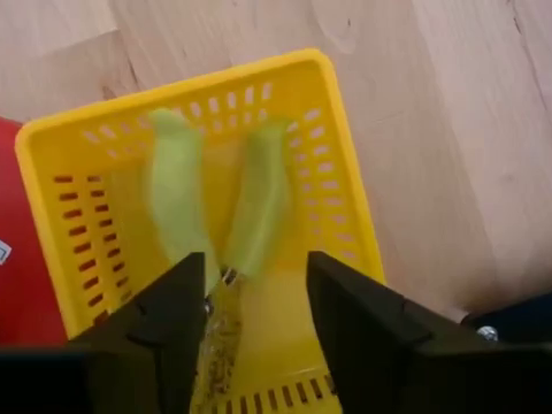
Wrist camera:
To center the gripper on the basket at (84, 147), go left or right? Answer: left
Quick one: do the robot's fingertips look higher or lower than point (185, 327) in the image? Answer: higher
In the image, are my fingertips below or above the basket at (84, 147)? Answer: below
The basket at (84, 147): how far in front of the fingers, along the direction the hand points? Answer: about 4 centimeters
